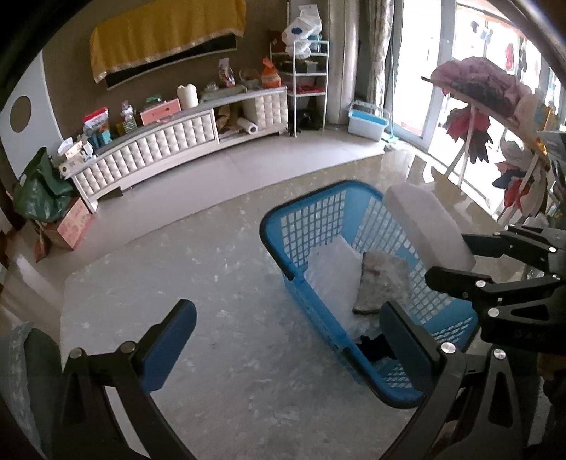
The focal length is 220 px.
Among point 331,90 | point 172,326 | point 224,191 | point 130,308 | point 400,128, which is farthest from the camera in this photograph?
point 400,128

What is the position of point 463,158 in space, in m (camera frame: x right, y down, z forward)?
(0.849, -0.371, 0.725)

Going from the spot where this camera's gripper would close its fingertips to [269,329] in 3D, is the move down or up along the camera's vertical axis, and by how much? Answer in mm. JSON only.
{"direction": "down", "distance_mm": 100}

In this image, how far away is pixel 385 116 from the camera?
1.611 metres

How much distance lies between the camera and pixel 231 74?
1147 mm

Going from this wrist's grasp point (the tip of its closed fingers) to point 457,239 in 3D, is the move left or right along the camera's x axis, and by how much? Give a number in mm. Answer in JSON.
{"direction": "right", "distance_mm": 149}

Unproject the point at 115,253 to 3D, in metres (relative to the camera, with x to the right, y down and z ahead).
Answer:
(-0.384, 0.039, 0.380)

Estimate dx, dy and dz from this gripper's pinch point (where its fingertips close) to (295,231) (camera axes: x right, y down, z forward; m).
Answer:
(0.013, -0.041, 0.156)

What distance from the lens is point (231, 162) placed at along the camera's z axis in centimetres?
138.6

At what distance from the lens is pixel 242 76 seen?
127.8 centimetres

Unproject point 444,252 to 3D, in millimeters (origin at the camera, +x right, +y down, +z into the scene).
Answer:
(130, 13, 142)

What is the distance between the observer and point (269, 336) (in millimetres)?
286

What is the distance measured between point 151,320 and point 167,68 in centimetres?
162.8

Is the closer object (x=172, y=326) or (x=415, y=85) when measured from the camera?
(x=172, y=326)

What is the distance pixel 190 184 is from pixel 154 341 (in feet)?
4.416

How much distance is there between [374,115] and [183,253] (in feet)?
6.210

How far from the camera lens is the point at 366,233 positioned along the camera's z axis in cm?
34.1

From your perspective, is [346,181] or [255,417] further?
[346,181]

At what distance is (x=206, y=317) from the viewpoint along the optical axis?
0.300 m

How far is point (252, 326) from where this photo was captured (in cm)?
29.6

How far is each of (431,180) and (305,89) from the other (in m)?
1.371

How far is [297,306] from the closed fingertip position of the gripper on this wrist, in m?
0.199

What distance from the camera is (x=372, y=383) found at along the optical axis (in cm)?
13.7

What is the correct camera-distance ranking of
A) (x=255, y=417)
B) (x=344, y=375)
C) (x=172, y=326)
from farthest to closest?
(x=344, y=375) > (x=255, y=417) > (x=172, y=326)

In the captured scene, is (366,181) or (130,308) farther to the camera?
(366,181)

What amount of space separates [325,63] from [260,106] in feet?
2.068

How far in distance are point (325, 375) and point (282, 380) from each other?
0.188 ft
